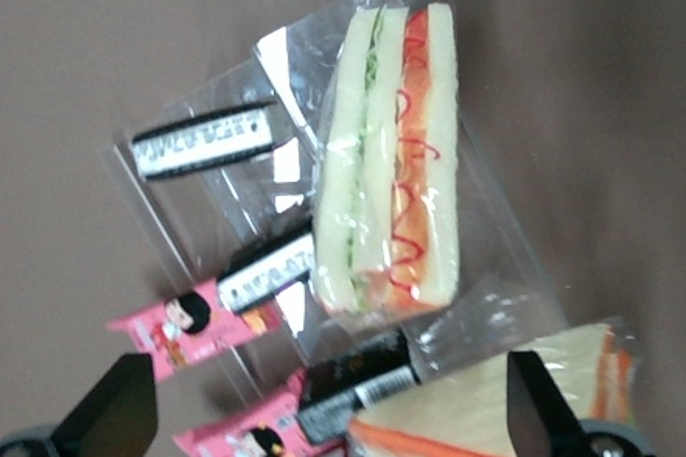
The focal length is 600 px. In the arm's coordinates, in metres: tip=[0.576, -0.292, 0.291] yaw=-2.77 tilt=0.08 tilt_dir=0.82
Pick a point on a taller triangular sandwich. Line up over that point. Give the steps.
Taller triangular sandwich: at (458, 412)
Where the gripper would land: (355, 287)
Offset right in the image ~ 0.039 m
Offset up in the image ~ -0.091 m
Image right, in the arm's axes = (cos(yaw), sin(yaw)) = (cos(-2.77), sin(-2.77)) = (-0.932, -0.363)
Image up, in the arm's axes = (-sin(yaw), cos(yaw)) = (0.363, -0.932)
Move = offset right * image right + offset up * image up = 0.039 * (-0.932, -0.363) + (-0.091) * (0.363, -0.932) = (-0.069, 0.071) m
New position = tip + move = (0.576, -0.292) + (-0.069, 0.071) = (0.507, -0.221) m
Length of the move = sqrt((-0.069)**2 + 0.071**2) = 0.099 m
Lined up to begin with (within 0.02 m)? 0.099 >= 0.02, so no
